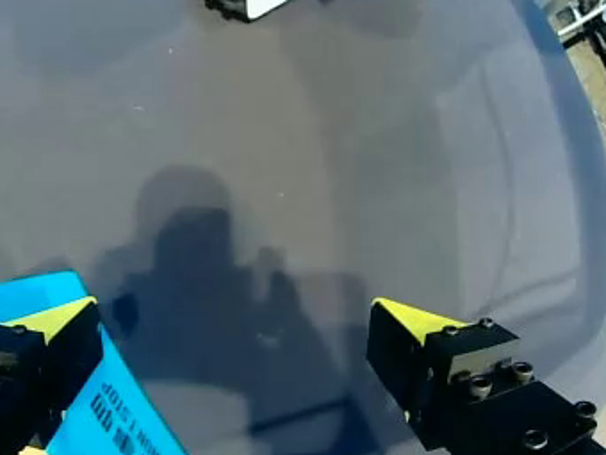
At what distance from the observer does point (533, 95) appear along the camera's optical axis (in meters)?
0.374

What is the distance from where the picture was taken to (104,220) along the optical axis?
254 mm

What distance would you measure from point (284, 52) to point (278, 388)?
0.277 m

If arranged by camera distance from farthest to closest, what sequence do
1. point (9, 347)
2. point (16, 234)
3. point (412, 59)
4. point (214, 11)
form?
point (412, 59), point (214, 11), point (16, 234), point (9, 347)

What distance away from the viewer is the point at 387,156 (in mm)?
315

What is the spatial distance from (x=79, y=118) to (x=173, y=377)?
0.218m

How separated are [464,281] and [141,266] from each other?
0.282m

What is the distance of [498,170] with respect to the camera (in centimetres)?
35.0

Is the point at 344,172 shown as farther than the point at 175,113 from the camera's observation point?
Yes

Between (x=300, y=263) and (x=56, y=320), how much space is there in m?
0.223

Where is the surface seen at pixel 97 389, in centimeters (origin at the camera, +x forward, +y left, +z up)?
(18.7, 11.6, -10.3)

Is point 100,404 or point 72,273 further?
point 72,273

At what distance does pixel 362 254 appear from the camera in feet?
1.006

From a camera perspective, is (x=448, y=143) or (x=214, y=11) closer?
(x=214, y=11)

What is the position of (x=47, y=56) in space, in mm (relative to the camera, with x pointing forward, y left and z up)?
(240, 214, 140)

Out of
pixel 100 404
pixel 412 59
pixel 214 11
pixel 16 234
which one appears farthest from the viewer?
pixel 412 59

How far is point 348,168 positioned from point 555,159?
28.3cm

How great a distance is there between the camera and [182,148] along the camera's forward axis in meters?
0.271

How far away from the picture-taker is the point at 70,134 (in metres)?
0.247

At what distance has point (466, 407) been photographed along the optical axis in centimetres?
6.4

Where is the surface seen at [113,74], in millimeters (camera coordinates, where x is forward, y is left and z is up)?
(256, 151, 121)

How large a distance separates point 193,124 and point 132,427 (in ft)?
0.743

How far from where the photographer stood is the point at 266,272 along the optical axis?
286mm
